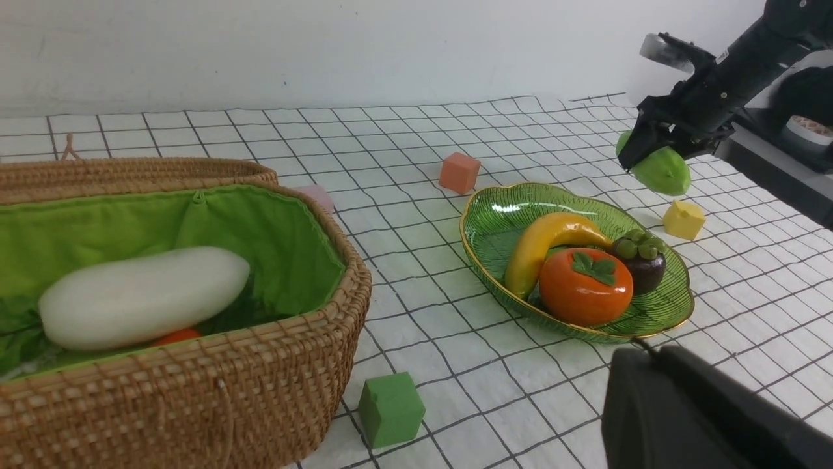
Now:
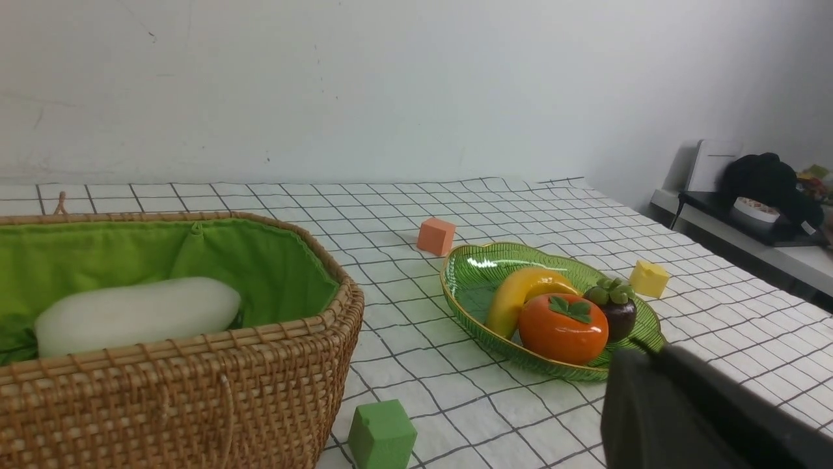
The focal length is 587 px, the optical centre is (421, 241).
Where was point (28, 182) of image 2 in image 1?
[38, 113]
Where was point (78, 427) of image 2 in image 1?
[76, 438]
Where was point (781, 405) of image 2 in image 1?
[807, 365]
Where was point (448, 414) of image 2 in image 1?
[460, 379]
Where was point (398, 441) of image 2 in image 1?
[405, 418]
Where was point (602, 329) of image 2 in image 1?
[627, 288]
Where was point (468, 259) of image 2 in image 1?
[491, 203]
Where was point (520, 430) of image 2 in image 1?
[533, 396]
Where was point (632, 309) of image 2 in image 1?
[661, 262]
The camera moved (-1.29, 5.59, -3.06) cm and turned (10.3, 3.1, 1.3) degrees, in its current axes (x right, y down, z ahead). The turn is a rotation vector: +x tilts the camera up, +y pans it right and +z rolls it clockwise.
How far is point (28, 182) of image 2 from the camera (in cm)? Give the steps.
Same point in image 1: (38, 113)
Lens distortion: small
Without the rotation = (38, 113) rotated by (-10.3, -3.1, -1.3) degrees = (-2, 227)
Shift in y = 227 - 182 = 45 px
Pixels from centre = 227 - 241 = -14 px
Depth = (focal length * move down - pixels from centre * move ahead) / shift = (587 * 5.59 - (-14) * (-3.06)) / 45 = (3281.33 - 42.84) / 45 = 3238.49 / 45 = 72.0 cm
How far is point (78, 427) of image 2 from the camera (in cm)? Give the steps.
Same point in image 1: (76, 438)
Lens distortion: small
Without the rotation = (76, 438) rotated by (-10.3, -3.1, -1.3) degrees = (6, 584)
Shift in y = 584 - 427 = 157 px
Pixels from centre = 584 - 241 = 343 px
Depth = (focal length * move down - pixels from centre * move ahead) / shift = (587 * 5.59 - 343 * (-3.06)) / 157 = (3281.33 - (-1049.58)) / 157 = 4330.91 / 157 = 27.6 cm
